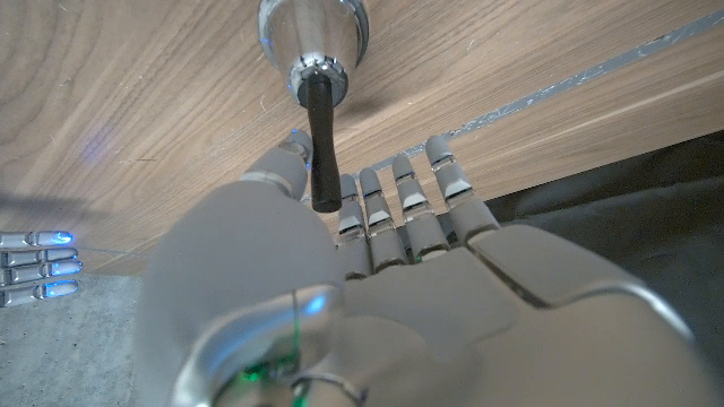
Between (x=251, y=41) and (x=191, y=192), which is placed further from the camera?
(x=191, y=192)

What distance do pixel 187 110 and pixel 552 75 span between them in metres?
0.341

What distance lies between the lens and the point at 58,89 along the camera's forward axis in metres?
0.193

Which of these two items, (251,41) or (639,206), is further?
(639,206)

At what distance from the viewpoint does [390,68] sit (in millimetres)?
212

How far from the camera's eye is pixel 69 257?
12.44 inches

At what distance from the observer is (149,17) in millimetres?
158

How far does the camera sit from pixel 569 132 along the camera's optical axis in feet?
1.080

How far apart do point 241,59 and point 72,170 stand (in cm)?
25.1

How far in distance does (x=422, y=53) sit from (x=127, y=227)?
0.515 metres

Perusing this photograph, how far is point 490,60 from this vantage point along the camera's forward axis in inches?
8.53

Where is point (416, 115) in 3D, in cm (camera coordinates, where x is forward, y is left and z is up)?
(26.6, -6.4, 9.2)

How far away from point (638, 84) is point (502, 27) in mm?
197

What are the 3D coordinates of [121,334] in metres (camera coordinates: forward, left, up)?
(0.674, 0.629, -0.305)

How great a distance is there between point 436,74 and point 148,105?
25.1 cm

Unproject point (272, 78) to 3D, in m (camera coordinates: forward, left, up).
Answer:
(0.206, 0.069, 0.099)

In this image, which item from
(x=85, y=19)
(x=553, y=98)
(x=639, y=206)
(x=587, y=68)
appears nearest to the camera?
(x=85, y=19)

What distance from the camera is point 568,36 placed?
0.675ft

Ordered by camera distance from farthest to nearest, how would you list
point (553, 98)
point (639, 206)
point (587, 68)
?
1. point (639, 206)
2. point (553, 98)
3. point (587, 68)

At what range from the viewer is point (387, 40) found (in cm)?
18.9

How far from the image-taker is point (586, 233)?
417 millimetres

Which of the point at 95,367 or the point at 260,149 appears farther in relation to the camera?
the point at 95,367

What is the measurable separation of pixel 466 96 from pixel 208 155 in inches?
11.08
